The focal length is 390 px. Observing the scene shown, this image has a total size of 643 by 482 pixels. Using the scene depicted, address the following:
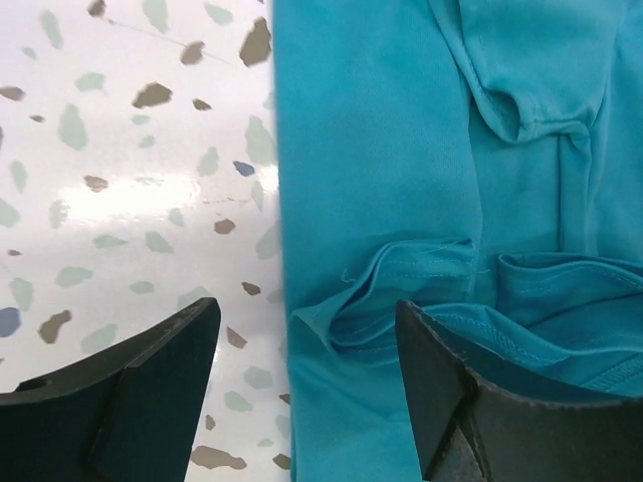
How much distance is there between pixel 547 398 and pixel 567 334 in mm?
164

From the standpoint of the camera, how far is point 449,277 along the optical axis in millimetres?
197

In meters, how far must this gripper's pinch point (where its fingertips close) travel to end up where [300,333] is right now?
0.054

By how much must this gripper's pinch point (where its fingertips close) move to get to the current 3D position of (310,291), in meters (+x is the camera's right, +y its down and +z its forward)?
(-0.001, 0.000, 0.055)

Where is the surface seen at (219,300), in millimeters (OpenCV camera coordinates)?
(-57, 30, 206)

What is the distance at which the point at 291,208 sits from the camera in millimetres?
202

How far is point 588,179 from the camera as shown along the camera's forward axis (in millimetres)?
217

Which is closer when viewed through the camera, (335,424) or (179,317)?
(179,317)

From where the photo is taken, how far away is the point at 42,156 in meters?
0.189

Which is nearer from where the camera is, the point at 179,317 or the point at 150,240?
the point at 179,317

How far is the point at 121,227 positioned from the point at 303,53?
12.8 cm

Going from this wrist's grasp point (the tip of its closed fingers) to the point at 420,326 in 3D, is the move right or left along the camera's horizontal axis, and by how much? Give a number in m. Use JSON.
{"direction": "right", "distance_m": 0.035}

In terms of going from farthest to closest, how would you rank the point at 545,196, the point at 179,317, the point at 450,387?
the point at 545,196, the point at 179,317, the point at 450,387

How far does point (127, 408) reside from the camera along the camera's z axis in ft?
0.259

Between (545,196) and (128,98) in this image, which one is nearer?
(128,98)

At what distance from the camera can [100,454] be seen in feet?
0.229

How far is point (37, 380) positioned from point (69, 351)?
0.146 metres

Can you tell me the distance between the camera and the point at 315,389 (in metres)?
0.199

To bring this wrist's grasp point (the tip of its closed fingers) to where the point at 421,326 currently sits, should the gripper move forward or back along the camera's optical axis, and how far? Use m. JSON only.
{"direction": "back", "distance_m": 0.035}

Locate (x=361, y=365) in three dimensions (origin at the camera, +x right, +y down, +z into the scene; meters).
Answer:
(0.016, 0.059, 0.191)

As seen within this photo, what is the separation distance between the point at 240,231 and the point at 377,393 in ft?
0.355

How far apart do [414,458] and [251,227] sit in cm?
15.0

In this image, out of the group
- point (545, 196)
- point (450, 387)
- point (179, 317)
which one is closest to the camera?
point (450, 387)

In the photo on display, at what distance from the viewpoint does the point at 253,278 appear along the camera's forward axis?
0.207 meters

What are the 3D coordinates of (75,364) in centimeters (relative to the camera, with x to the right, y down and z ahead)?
(-5.6, 2.7, 8.6)

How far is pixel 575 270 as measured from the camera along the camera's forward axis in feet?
0.670

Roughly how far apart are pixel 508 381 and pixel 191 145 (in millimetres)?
178
